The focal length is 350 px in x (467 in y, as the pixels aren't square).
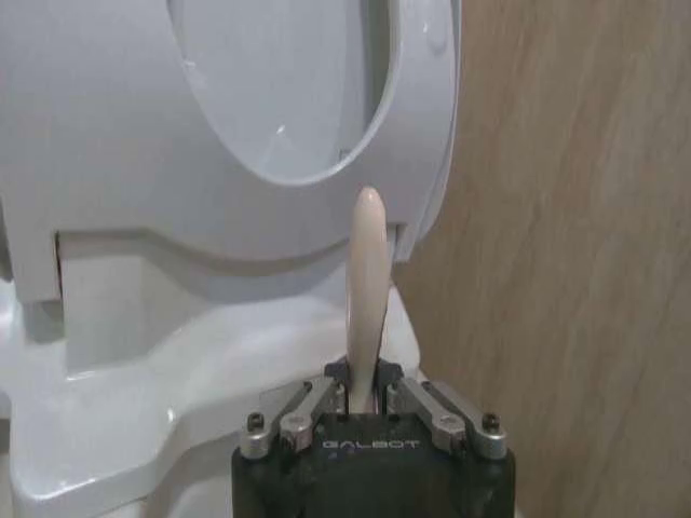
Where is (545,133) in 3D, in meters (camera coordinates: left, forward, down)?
(-0.340, 0.606, -0.168)

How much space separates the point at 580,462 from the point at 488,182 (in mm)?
404

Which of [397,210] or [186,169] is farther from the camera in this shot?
[397,210]

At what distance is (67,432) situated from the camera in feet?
0.815

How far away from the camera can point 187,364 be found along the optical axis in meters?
0.309

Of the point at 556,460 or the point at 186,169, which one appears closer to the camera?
the point at 186,169

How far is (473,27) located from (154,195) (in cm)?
68.2

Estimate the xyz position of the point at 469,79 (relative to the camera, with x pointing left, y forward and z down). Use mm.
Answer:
(-248, 726, -285)

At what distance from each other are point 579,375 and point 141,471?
0.627 meters

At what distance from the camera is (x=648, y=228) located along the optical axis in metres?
0.499

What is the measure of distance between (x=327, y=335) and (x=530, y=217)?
44.8cm

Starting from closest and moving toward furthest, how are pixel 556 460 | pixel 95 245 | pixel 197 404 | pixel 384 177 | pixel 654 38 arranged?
pixel 95 245, pixel 197 404, pixel 384 177, pixel 654 38, pixel 556 460

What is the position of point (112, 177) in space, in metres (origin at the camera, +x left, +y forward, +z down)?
(0.161, 0.237, -0.043)

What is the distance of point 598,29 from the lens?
53.7 cm

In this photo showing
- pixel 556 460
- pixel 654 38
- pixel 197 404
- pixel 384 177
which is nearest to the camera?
pixel 197 404

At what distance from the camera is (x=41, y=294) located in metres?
0.249

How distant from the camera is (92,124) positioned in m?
0.221

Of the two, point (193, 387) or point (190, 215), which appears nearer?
point (190, 215)

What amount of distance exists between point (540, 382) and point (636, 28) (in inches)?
17.40

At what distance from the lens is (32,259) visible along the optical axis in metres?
0.236

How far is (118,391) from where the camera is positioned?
0.908 ft

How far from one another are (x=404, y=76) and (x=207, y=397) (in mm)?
288

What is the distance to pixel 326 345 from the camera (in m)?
0.376
